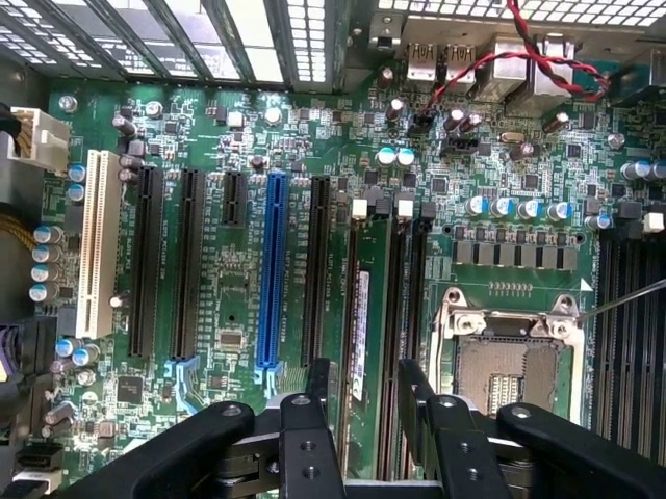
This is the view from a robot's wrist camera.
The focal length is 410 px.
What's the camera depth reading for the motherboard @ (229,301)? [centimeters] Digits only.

19.9

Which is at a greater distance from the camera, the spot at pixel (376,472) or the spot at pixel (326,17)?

spot at pixel (376,472)

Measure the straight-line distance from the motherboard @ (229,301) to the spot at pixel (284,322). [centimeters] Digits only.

2.9

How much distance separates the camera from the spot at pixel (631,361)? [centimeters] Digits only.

20.0

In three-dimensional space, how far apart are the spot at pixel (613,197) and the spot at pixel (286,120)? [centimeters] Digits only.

16.7

